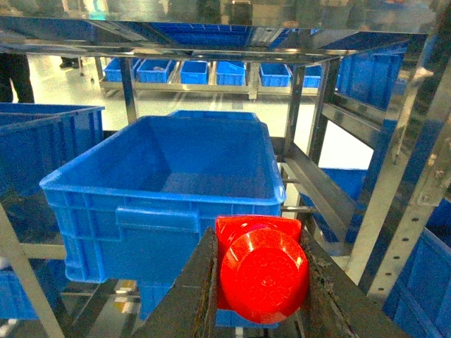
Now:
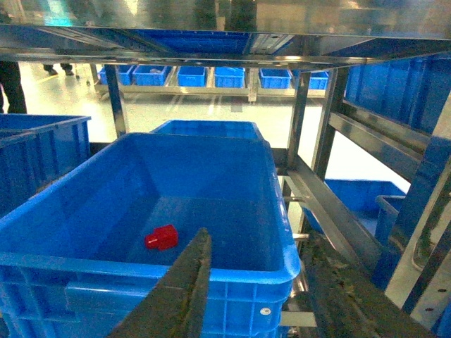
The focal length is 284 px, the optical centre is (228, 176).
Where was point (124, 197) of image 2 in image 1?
[141, 170]
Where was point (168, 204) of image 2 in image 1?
[178, 179]
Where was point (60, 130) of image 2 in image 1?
[80, 117]
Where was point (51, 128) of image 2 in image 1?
[72, 114]
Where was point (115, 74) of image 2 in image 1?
[128, 67]
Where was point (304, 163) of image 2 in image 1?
[299, 149]
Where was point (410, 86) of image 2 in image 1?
[390, 77]
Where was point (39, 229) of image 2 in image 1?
[83, 180]
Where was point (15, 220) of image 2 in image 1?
[70, 169]
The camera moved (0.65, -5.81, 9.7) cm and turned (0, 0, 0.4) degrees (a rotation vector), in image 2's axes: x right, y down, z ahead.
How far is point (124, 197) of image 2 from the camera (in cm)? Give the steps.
Match in image 1: (141, 170)
Lens distortion: small
With the camera's turn undone = (141, 170) rotated by (0, 0, -0.4) degrees = (141, 171)
Parallax in y = 171 - 197 = -26 px
Pixels from centre = 171 - 176 = -5 px
Depth = (focal length × move down - pixels from centre × move ahead) / parallax = (284 × (-5.81) - (-5) × 9.7) / (-26) = (-1650.04 - (-48.5)) / (-26) = -1601.54 / (-26) = 61.6 cm
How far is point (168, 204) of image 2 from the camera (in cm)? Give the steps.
Match in image 1: (178, 179)
Lens distortion: small
With the camera's turn undone = (178, 179) rotated by (0, 0, -0.4) degrees = (178, 179)
Parallax in y = 179 - 204 = -25 px
Pixels from centre = 179 - 176 = 3 px
Depth = (focal length × move down - pixels from centre × move ahead) / parallax = (284 × (-5.81) - 3 × 9.7) / (-25) = (-1650.04 - 29.1) / (-25) = -1679.14 / (-25) = 67.2 cm
